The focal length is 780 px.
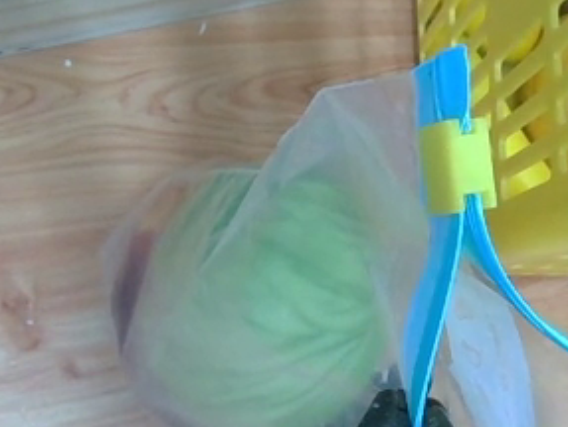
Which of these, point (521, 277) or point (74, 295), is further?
point (521, 277)

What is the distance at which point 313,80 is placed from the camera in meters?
0.41

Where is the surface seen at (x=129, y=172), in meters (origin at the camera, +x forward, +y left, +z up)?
(0.378, 0.069, 0.017)

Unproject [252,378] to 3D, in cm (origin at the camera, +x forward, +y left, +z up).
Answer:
(25.0, 1.0, -5.3)

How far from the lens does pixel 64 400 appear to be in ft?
1.15

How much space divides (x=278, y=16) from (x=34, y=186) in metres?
0.14

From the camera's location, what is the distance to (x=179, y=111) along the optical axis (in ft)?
1.28

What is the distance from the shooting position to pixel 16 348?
1.152 ft

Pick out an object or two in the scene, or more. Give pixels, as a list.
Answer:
- bag (345, 174)

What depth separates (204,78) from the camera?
1.298 ft

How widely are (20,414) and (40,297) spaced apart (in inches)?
2.01

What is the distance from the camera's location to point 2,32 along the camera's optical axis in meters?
0.36

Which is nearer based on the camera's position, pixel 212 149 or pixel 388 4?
pixel 212 149

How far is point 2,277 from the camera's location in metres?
0.36

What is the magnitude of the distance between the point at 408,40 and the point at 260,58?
3.16 inches

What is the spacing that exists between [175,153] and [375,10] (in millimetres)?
131

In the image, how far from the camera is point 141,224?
36.7cm

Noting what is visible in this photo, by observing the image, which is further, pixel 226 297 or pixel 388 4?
pixel 388 4
